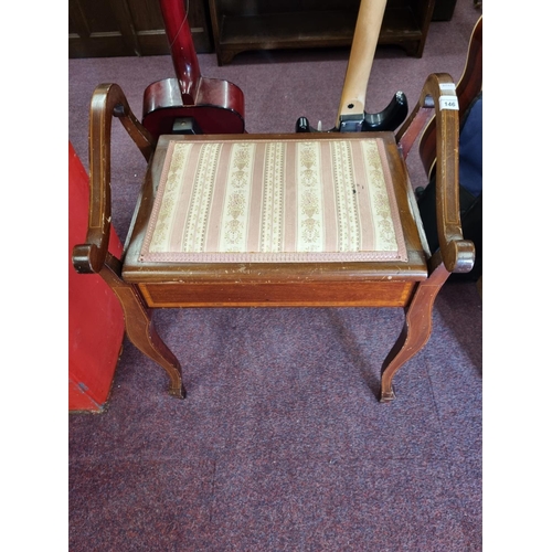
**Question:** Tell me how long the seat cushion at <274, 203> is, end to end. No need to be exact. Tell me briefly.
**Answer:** At its longest, the seat cushion at <274, 203> measures roughly 37 centimeters.

